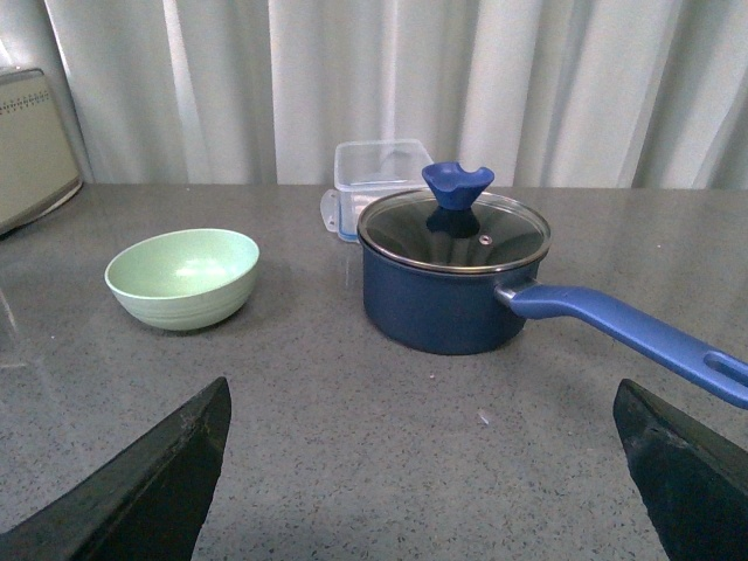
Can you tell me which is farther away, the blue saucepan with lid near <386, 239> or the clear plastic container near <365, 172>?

the clear plastic container

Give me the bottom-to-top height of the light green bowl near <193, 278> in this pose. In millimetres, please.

56 mm

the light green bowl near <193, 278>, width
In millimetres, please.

126 mm

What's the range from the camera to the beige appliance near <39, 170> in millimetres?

655 mm

